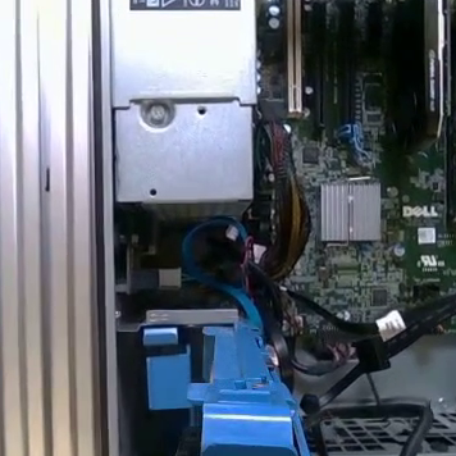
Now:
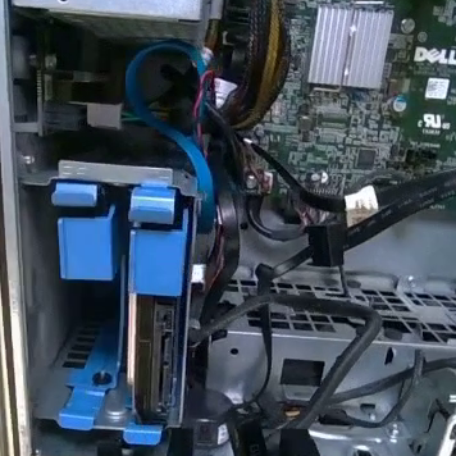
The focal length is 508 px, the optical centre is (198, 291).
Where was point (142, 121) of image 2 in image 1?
[196, 280]
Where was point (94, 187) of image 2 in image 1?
[174, 329]
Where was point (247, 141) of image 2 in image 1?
[283, 289]
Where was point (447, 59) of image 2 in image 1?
[429, 213]
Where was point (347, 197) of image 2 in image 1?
[378, 321]
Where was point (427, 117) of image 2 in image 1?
[423, 258]
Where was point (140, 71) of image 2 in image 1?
[192, 242]
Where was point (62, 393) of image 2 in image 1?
out of view
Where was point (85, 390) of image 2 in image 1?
out of view
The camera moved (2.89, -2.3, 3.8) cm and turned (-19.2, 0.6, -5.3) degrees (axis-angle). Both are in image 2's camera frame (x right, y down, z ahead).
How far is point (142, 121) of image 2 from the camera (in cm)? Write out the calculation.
Match in image 1: (196, 280)
Lens distortion: small
Without the rotation = (196, 280) rotated by (19.2, -0.6, 5.3) degrees = (200, 102)
Disparity in x = 200 - 142 = 58 px
Pixels from centre = 200 - 198 = 2 px
Depth = (focal length × move right - pixels from centre × move ahead) / disparity = (508 × 2.89 - 2 × 3.8) / 58 = (1468.12 - 7.6) / 58 = 1460.52 / 58 = 25.2 cm
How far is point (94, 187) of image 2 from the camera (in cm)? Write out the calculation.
Match in image 1: (174, 329)
Lens distortion: small
Without the rotation = (174, 329) rotated by (19.2, -0.6, 5.3) degrees = (172, 153)
Disparity in x = 172 - 94 = 78 px
Pixels from centre = 172 - 198 = -26 px
Depth = (focal length × move right - pixels from centre × move ahead) / disparity = (508 × 2.89 - (-26) × 3.8) / 78 = (1468.12 - (-98.8)) / 78 = 1566.92 / 78 = 20.1 cm
